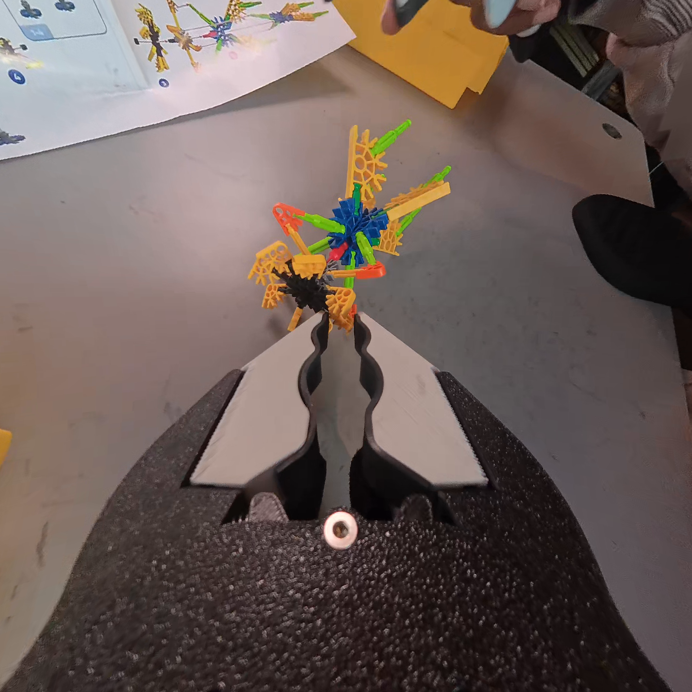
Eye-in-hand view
Camera distance of the spot at (83, 563)?
[A] 28 millimetres
[B] 106 millimetres
[C] 54 millimetres
B
Depth of the spot at (10, 584) from the viewer?
[A] 203 millimetres
[B] 54 millimetres
[C] 28 millimetres
[D] 104 millimetres
D
Distance from the spot at (664, 476) to the spot at (556, 310)?
[A] 139 millimetres
[B] 229 millimetres
[C] 379 millimetres
A
Along the viewing direction, how far away is the spot at (664, 476)?
[A] 680 millimetres
[B] 376 millimetres
[C] 208 millimetres
[D] 1230 millimetres
C
How far does the camera sit from the spot at (599, 44)?
[A] 1562 millimetres
[B] 580 millimetres
[C] 951 millimetres
B
